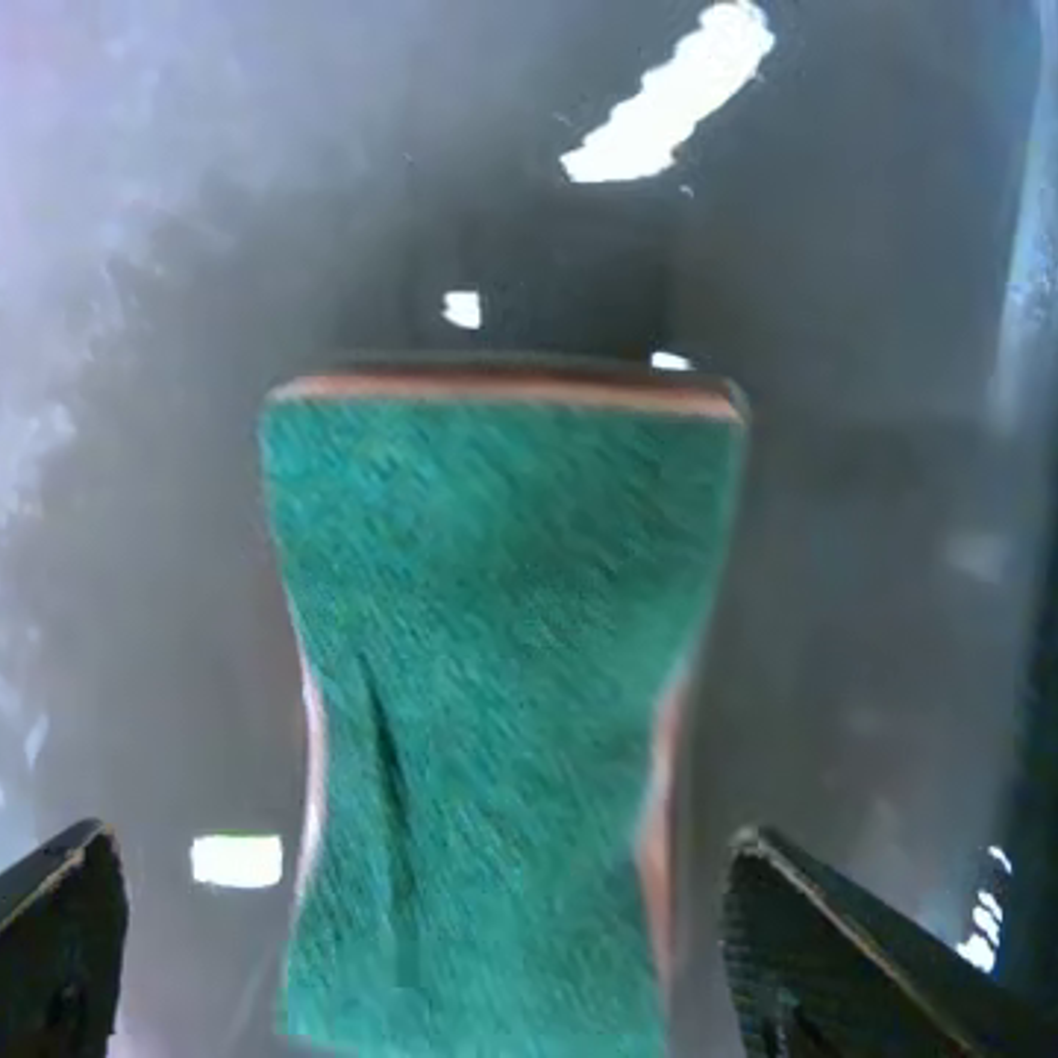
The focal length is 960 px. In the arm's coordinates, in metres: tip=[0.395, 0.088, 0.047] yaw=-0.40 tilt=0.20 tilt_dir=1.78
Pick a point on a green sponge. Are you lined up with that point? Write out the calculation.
Green sponge: at (489, 648)
Going straight down, the gripper lands at: (442, 758)
Gap right in the image ≈ 0.005 m
Gap up in the image ≈ 0.015 m
Image right, in the arm's axes = (cos(yaw), sin(yaw)) = (cos(-0.40), sin(-0.40)) = (0.921, -0.389)
Image up, in the arm's axes = (-sin(yaw), cos(yaw)) = (0.389, 0.921)
Move = gap right × image right + gap up × image up = 0.005 × (0.921, -0.389) + 0.015 × (0.389, 0.921) = (0.010, 0.012) m
Goal = tip + move = (0.395, 0.088) + (0.010, 0.012) = (0.405, 0.100) m
Distance to move = √(0.010² + 0.012²) = 0.016 m
Lined up (within 0.02 m)? 0.016 < 0.02, so yes
